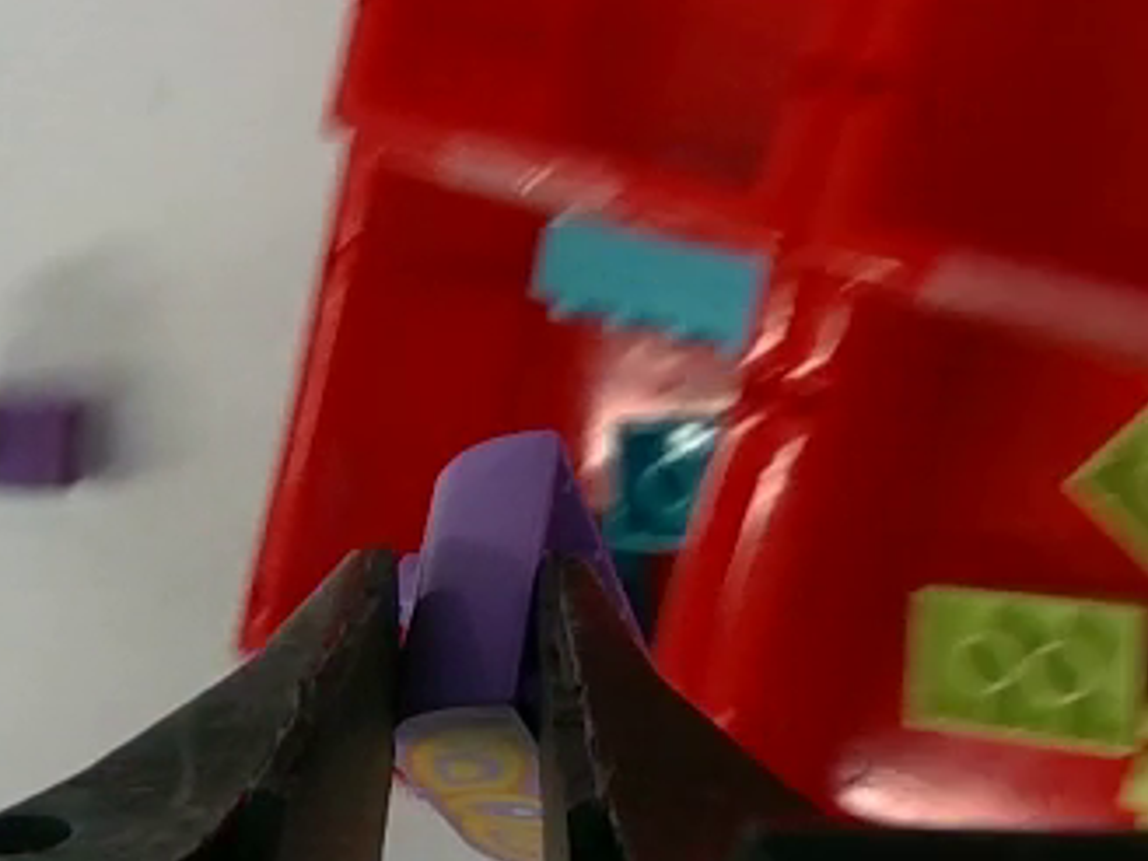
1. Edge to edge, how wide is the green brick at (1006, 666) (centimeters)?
3.0
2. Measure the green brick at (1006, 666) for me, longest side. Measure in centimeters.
4.9
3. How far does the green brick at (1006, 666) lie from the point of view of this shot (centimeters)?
30.1
